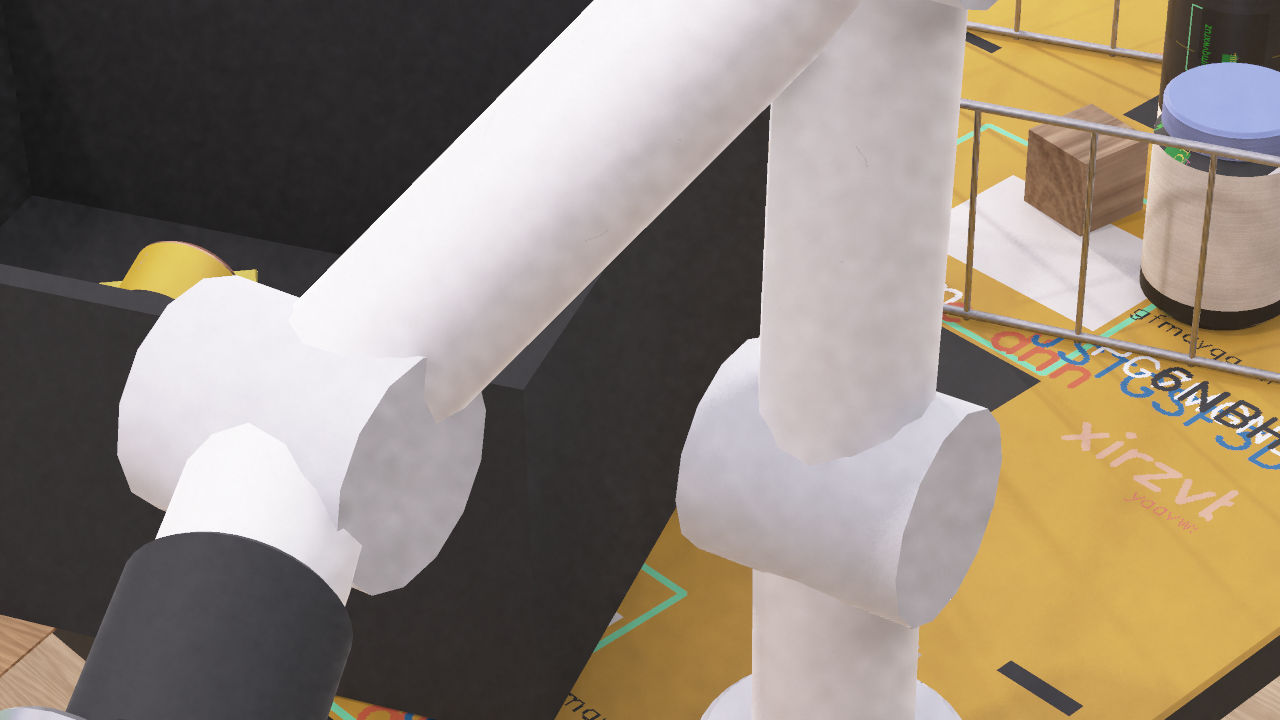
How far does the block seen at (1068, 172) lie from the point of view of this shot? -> About 1.44 metres
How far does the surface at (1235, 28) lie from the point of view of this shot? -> About 1.45 metres
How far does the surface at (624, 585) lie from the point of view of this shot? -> About 1.22 metres
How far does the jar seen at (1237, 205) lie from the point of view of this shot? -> About 1.33 metres
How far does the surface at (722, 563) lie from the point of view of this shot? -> About 1.25 metres
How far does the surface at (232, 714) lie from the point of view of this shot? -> About 0.83 metres
